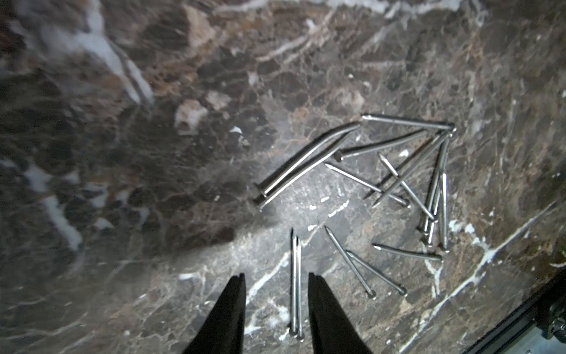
> How far must I push the gripper forward so the fingertips line up with the nail at (x=370, y=291)?
3.6 centimetres ahead.
> For the fingers to point straight at the nail at (x=370, y=291), how much horizontal and vertical travel is needed?
You'd go 7.2 centimetres right and 5.9 centimetres down.
